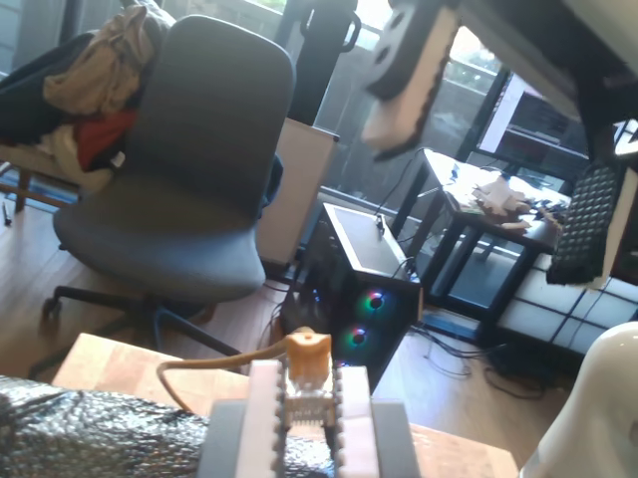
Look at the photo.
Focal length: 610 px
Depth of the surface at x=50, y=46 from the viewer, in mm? 2130 mm from the camera.
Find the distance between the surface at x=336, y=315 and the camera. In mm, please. About 1661 mm.
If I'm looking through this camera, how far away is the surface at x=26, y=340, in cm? Estimated at 159.7 cm.
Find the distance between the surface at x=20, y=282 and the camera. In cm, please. That's 178.9 cm.
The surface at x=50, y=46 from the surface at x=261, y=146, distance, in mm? About 1066 mm, straight-line.
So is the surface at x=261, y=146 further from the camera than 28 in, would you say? Yes.
